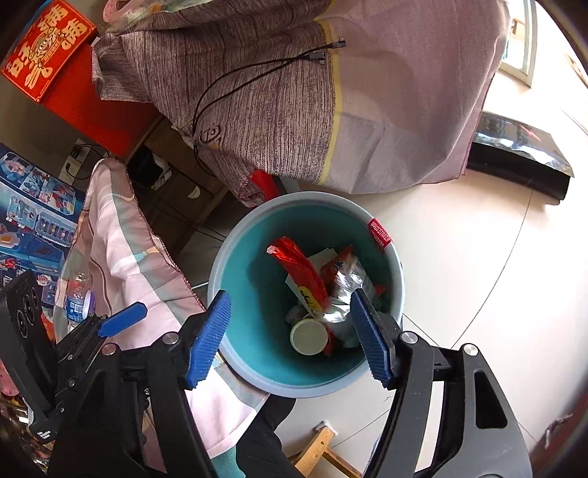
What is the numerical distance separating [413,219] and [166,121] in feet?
2.53

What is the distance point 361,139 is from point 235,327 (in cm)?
33.2

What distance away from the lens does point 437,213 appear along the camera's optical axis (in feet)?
1.94

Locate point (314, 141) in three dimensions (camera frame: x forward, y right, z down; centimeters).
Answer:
(29.2, 3.2, -13.1)

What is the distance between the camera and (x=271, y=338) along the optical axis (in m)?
0.33

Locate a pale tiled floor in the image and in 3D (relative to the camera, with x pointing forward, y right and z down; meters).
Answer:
(477, 293), at (0.459, 0.525, 0.160)

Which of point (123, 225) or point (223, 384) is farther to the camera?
point (123, 225)

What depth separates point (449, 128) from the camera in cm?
26.5

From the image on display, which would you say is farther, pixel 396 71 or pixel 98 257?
pixel 98 257

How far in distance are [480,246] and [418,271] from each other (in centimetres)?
22.3

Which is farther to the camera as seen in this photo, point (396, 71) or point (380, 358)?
point (396, 71)

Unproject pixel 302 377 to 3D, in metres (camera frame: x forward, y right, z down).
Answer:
(0.232, 0.014, 0.167)

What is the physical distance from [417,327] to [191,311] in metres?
0.56

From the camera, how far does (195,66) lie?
0.34 metres

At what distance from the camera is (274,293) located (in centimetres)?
39.8

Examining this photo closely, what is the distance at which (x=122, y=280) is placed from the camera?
0.795 ft

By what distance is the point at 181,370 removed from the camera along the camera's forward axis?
0.199 feet

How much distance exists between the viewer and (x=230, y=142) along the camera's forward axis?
0.998ft
